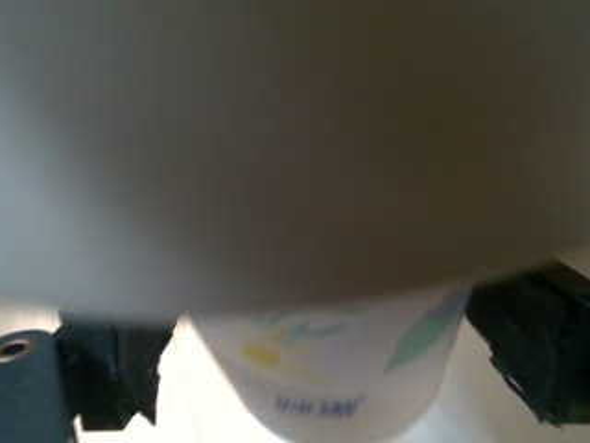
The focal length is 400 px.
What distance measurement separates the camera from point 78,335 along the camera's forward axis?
0.217ft

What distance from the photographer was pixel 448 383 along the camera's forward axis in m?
0.195

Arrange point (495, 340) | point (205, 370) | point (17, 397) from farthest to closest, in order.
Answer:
point (205, 370) → point (495, 340) → point (17, 397)

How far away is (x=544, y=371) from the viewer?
71 mm

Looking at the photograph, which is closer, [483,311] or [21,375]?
[21,375]

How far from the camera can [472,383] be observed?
0.193 m

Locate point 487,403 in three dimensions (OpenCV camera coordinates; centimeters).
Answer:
(8.8, 8.3, 18.4)

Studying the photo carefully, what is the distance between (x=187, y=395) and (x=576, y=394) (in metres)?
0.183

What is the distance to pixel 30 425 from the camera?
0.049m

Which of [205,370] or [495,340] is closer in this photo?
[495,340]

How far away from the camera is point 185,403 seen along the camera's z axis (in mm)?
203

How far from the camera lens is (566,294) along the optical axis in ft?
0.226

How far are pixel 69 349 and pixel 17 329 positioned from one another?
248 millimetres

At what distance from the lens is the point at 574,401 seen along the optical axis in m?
0.070

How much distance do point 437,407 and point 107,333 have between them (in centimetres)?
16.9

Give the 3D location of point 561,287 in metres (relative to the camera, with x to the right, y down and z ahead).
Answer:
(0.047, 0.011, 0.071)

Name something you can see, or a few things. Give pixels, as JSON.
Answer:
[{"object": "lowest cup", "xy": [330, 368]}]

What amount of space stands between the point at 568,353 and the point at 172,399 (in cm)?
19.0
